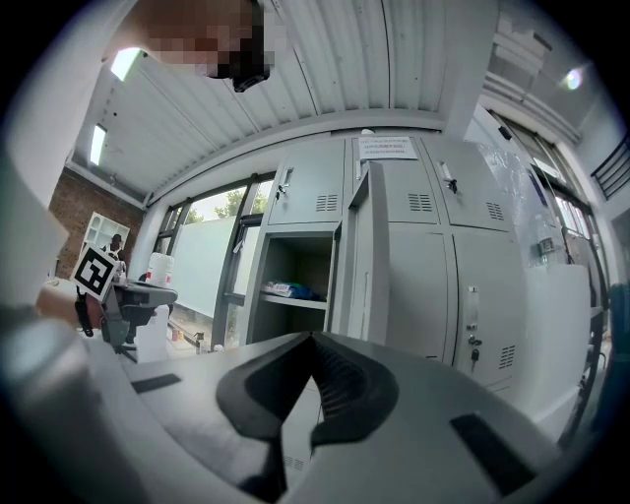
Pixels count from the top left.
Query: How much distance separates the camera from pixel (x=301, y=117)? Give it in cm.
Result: ~129.0 cm
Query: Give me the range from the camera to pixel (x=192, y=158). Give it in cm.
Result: ~174.9 cm
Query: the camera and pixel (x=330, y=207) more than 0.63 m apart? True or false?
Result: False
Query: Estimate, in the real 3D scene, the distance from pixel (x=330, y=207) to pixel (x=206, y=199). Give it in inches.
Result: ~103.2 in
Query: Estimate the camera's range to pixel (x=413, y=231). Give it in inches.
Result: ~14.3 in
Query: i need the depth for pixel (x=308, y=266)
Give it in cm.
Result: ~83.8 cm
